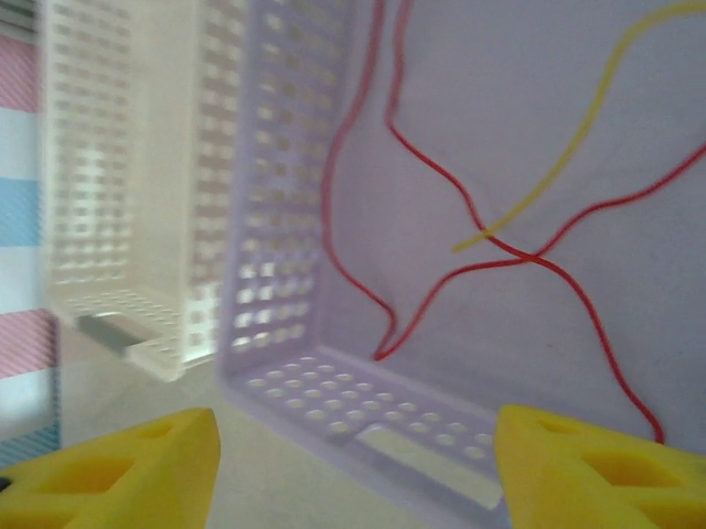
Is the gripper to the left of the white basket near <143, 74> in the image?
No.

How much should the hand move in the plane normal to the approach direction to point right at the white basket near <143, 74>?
Left: 194 millimeters / up: 56 millimeters.

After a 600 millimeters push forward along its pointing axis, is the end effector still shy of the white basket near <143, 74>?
No.

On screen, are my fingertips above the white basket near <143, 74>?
No.

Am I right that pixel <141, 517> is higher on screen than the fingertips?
No.

